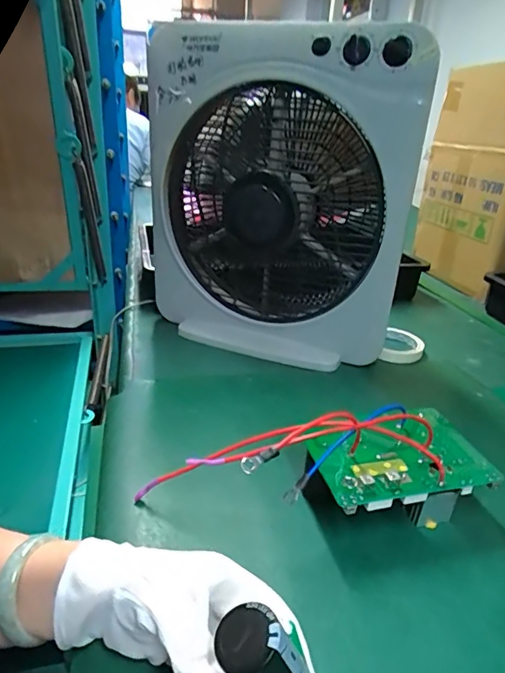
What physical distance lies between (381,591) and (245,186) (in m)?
0.489

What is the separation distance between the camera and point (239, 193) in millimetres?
642

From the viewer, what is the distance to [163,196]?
687mm

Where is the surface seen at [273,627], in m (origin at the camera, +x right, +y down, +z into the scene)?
(0.010, 0.143, 0.233)

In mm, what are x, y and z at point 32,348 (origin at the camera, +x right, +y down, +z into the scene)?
(-427, 24, 924)

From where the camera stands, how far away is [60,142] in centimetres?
74.6

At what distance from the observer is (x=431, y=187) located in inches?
40.72

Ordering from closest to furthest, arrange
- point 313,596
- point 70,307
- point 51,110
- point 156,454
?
point 313,596, point 156,454, point 51,110, point 70,307

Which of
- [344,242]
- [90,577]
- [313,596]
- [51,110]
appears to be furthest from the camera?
[51,110]

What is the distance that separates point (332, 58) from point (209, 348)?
0.403m

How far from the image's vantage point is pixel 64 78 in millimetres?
707

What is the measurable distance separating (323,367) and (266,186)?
0.258 metres

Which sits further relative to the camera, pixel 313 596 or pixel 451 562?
pixel 451 562

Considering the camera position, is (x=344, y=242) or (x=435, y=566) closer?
(x=435, y=566)

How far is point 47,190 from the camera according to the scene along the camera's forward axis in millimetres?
788

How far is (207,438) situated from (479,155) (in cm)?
78.7

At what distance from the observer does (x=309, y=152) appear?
62.4cm

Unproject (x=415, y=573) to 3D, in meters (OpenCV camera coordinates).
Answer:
(0.133, 0.194, 0.385)

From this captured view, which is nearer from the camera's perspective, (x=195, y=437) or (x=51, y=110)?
(x=195, y=437)

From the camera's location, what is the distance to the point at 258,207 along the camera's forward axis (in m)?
0.628

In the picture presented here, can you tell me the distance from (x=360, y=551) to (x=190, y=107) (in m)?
0.558

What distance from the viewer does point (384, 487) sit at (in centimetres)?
39.1

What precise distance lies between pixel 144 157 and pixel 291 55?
1.433 m
